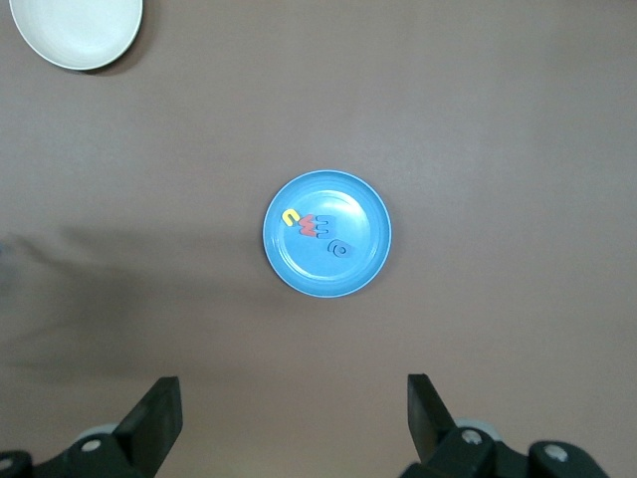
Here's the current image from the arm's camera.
<question>Distance from camera to the cream-white plate @ (75, 31): does it exceed 100 cm?</question>
<answer>nope</answer>
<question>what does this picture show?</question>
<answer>a blue plate with a few colorful letter shapes on it sits on a plain grayish-brown surface, with a white dish partly in view and dark gripper fingers at the bottom.</answer>
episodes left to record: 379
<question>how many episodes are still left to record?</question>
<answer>379 episodes</answer>
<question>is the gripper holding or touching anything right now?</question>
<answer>no, the gripper looks open and empty.</answer>
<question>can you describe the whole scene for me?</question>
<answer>the camera looks down at a plain grayish-brown surface with a round blue plate near the middle, holding small yellow, red and blue letter shapes. part of a round white dish shows at the top left. two black gripper fingers reach in from the bottom, and a soft shadow falls across the left side.</answer>
